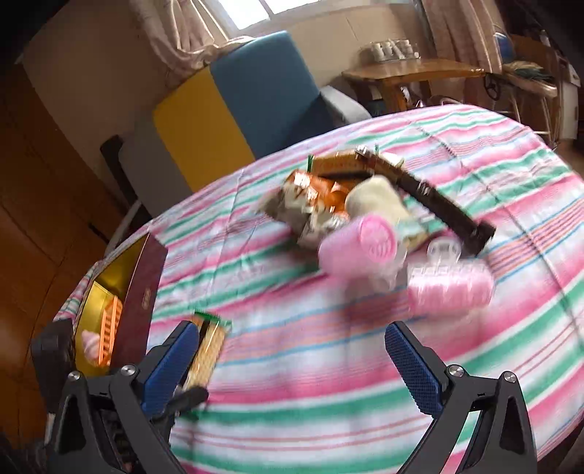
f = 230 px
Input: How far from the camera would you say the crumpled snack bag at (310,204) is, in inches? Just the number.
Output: 8.4
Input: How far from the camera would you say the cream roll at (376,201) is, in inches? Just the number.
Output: 6.9
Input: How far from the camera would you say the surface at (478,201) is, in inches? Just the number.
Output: 6.8
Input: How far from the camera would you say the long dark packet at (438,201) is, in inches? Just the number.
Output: 6.3
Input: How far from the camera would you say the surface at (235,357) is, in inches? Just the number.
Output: 7.5
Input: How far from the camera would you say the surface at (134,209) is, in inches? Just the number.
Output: 41.5
